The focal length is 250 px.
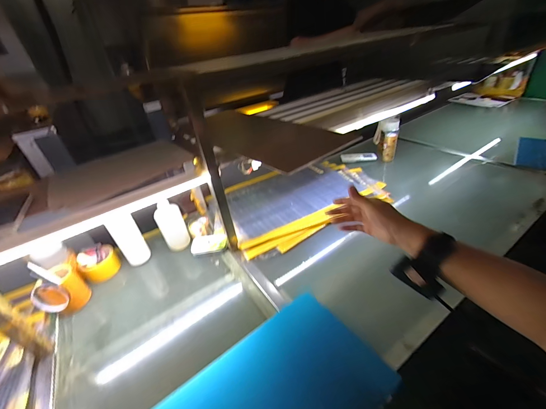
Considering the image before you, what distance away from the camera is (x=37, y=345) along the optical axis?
1.847 feet

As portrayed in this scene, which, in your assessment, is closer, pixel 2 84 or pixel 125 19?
pixel 2 84

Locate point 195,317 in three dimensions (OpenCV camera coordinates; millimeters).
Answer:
(-191, 278, 629)

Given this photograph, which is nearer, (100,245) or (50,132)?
(100,245)

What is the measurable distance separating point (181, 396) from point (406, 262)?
1.774 ft

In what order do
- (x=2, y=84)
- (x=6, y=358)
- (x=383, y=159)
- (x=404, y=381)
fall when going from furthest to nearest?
(x=2, y=84)
(x=383, y=159)
(x=6, y=358)
(x=404, y=381)

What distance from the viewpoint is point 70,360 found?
571 mm

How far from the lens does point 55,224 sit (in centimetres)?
100.5

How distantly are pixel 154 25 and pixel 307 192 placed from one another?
71.69 inches

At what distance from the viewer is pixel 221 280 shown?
2.333 ft

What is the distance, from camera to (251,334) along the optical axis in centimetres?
62.0

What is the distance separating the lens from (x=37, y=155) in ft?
3.967

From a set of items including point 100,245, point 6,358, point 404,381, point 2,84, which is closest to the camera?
point 404,381

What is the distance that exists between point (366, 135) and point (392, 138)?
0.455 ft

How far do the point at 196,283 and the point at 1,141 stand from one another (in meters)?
1.549

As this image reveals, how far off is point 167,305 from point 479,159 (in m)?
1.486

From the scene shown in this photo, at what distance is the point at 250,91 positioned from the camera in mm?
1667

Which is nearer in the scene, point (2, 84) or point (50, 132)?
point (50, 132)

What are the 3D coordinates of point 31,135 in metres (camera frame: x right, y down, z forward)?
(-1.114, -0.318, 1.174)

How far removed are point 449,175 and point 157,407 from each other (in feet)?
5.153

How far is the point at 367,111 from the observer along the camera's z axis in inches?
32.61

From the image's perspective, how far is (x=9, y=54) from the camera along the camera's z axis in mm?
1441

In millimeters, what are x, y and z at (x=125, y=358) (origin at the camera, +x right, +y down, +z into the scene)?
(-322, 336, 556)
